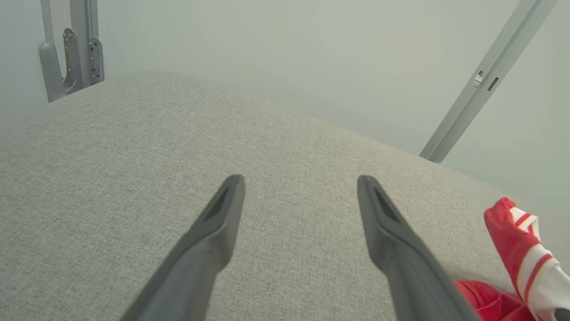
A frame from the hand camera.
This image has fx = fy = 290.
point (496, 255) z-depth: 30.0 cm
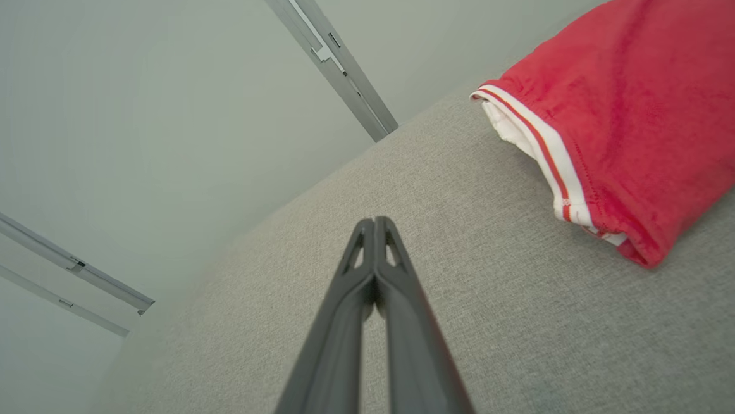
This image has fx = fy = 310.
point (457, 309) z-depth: 20.6 cm
